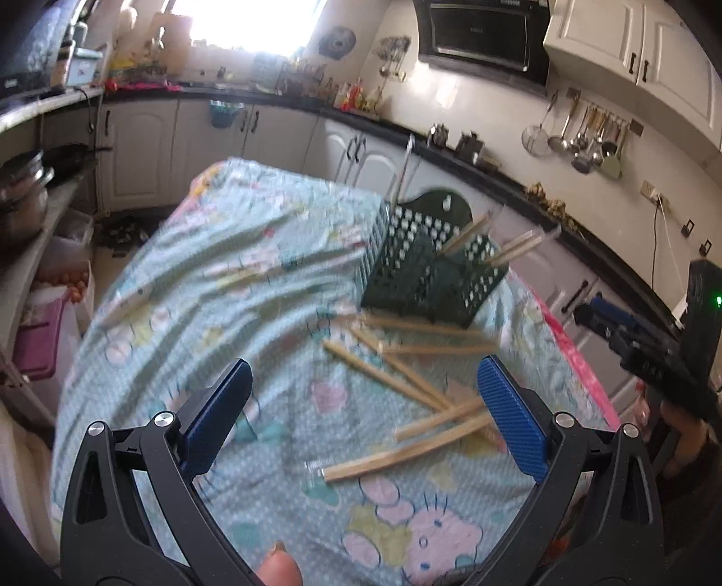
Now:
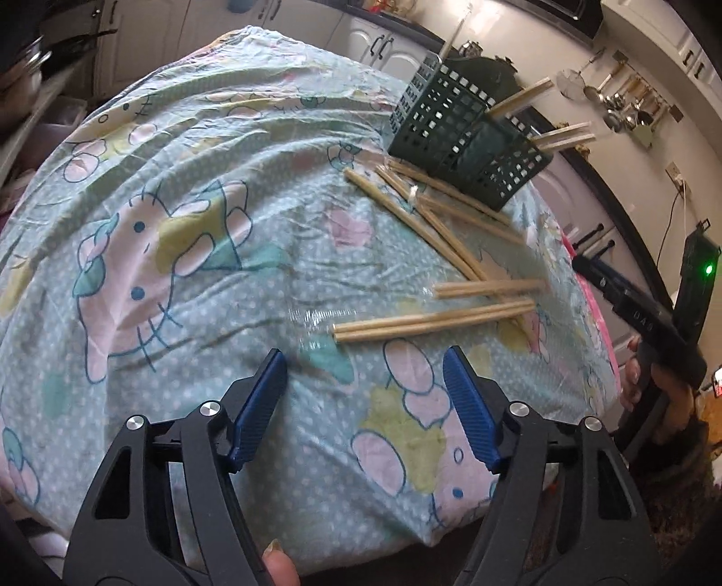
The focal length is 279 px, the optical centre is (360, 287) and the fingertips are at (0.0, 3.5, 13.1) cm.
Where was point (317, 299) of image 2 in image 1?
[310, 455]
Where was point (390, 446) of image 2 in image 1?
[368, 539]
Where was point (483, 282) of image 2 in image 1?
[442, 413]
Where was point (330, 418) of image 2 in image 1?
[327, 527]
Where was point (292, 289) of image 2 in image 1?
[292, 450]
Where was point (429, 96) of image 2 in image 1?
[390, 241]
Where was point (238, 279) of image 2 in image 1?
[256, 447]
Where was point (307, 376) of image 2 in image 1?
[309, 503]
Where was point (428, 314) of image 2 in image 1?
[393, 451]
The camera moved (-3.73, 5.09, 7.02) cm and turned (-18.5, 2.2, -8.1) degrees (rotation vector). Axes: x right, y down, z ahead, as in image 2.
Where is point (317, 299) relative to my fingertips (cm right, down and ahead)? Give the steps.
Match in image 1: (310, 455)
Lens distortion: too large to triangulate
Depth by eye: about 14.0 cm
Right of the camera = (x - centre x) * depth / focal length = (317 - 360) * 14.0 / 279 = -2.2 cm
Down from the camera = (y - centre y) * depth / focal length = (299 - 287) * 14.0 / 279 = 0.6 cm
From the fingertips = (right, down, depth) - fingertips = (-2.2, 0.6, 14.0) - (0.0, 3.5, 13.1) = (-2.2, -2.9, 0.9) cm
Between the fingers? no
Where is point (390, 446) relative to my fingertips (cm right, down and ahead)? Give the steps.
Match in image 1: (368, 539)
Lens distortion: too large to triangulate
Depth by eye: about 11.6 cm
Right of the camera: about 1.4 cm
Down from the camera: about 7.5 cm
From the fingertips = (right, down, depth) - fingertips = (1.4, 7.5, 11.6) - (0.0, 3.5, 13.1) = (1.4, 4.0, -1.5) cm
Between the fingers? no
